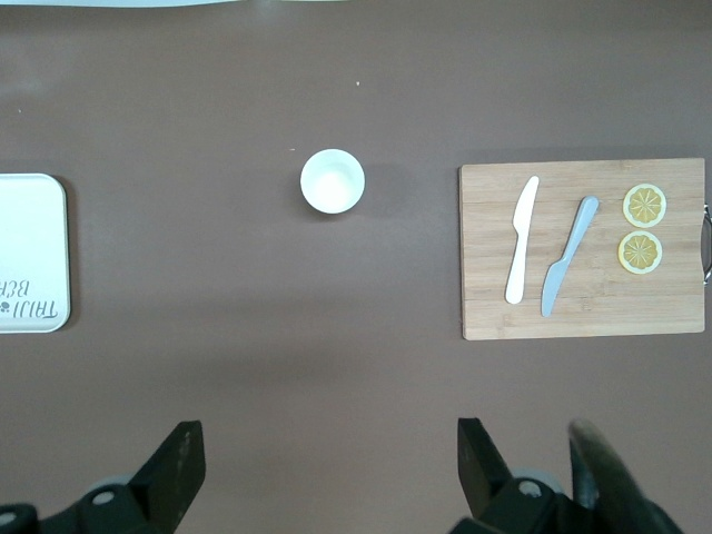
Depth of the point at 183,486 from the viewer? 130 mm
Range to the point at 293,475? 605 mm
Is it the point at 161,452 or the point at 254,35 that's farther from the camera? the point at 254,35
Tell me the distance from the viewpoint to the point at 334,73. 588 mm
